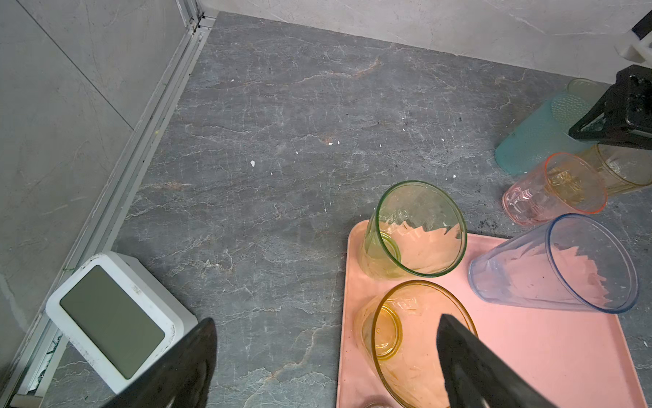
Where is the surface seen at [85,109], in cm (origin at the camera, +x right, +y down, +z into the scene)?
(-34.3, -12.6, 34.6)

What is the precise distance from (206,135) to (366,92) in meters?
0.295

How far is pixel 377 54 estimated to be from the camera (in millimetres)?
498

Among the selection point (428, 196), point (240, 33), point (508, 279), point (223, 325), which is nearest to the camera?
point (428, 196)

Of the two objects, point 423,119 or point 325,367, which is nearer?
point 325,367

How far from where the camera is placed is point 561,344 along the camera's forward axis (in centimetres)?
32.6

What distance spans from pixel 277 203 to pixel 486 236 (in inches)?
12.70

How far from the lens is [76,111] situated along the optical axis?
334mm

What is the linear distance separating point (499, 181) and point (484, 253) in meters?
0.132

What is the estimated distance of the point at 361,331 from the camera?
291mm

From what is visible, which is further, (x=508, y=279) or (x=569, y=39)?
(x=569, y=39)

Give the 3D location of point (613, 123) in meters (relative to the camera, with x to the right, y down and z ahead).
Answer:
(0.340, -0.088, 0.278)

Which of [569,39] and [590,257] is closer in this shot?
[590,257]

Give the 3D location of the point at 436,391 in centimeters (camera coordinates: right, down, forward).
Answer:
(8.8, 14.0, 20.0)

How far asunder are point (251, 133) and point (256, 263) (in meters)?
0.200

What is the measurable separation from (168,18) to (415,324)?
0.661 metres

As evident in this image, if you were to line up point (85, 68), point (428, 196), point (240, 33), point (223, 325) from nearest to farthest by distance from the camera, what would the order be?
point (428, 196) < point (223, 325) < point (85, 68) < point (240, 33)

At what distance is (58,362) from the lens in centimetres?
27.7

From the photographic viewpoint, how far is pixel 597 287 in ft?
0.767

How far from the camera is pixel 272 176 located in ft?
1.241

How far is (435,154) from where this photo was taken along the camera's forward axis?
0.421 metres

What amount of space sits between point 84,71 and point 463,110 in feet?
2.018

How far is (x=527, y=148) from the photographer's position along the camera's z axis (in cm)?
37.2
